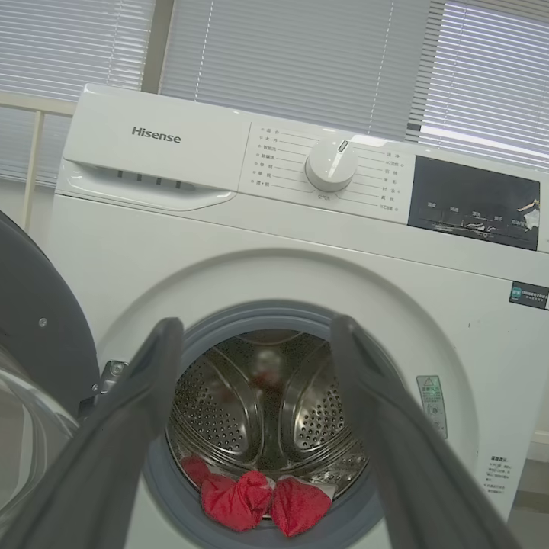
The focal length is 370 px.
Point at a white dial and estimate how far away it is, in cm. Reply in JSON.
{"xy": [331, 165], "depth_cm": 39.9}
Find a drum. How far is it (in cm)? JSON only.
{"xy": [223, 396], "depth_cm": 78.8}
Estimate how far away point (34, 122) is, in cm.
98.1
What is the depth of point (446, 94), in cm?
115.3
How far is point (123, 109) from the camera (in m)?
0.410
